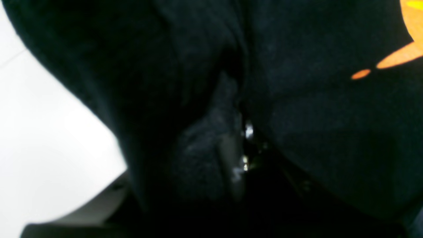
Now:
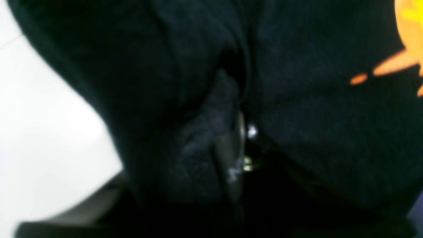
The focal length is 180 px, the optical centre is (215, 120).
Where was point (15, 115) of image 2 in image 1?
out of view
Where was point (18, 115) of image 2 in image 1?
out of view
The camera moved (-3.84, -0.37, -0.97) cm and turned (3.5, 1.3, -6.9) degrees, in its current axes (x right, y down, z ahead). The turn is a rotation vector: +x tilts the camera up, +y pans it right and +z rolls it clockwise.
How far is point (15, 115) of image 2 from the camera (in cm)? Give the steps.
Same point in image 1: out of view, so can't triangulate
Estimated depth ≈ 15.8 cm
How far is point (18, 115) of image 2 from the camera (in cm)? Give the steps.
Same point in image 1: out of view, so can't triangulate
Estimated depth ≈ 15.8 cm
